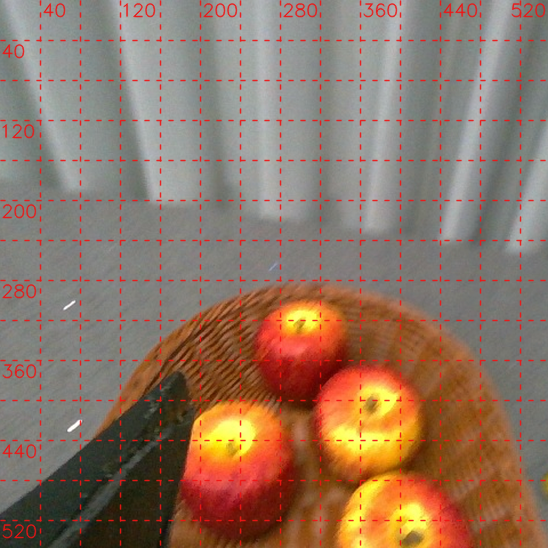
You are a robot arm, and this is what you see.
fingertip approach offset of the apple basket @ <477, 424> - 12.4 cm.
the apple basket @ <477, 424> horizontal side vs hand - Right.
